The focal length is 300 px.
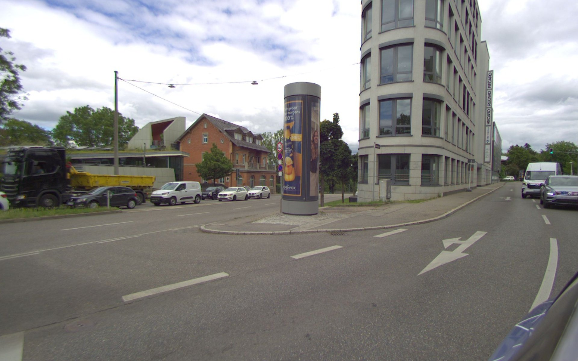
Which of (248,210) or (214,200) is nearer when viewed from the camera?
(248,210)

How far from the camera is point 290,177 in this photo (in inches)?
443

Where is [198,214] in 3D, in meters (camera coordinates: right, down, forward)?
(-4.95, 2.06, 17.04)

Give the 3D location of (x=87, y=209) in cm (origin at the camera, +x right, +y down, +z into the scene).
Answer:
(-1051, 164, 1586)

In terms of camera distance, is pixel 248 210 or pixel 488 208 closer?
pixel 488 208

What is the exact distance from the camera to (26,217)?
492 inches

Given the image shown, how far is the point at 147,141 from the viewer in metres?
51.7

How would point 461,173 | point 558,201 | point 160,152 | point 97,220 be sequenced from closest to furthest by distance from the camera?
1. point 97,220
2. point 558,201
3. point 461,173
4. point 160,152

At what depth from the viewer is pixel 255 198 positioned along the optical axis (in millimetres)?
34842

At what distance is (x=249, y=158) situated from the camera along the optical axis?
5395 cm

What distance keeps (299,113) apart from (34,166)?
16.0 meters

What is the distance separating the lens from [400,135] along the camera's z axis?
19414 mm

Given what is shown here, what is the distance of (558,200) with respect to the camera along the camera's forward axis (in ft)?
46.7

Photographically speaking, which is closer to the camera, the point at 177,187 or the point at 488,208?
the point at 488,208

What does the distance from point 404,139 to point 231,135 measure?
3586cm

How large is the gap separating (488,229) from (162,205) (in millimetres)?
20573

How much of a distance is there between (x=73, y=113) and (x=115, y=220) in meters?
56.2

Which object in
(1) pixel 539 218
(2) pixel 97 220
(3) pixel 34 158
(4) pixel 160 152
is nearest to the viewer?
(1) pixel 539 218

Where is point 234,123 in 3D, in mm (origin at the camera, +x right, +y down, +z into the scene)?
(-10386, -10607, 61000)

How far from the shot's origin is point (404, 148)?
19324 mm

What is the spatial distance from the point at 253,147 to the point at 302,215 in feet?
145

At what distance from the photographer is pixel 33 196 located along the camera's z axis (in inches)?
679

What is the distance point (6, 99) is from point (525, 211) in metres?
27.5
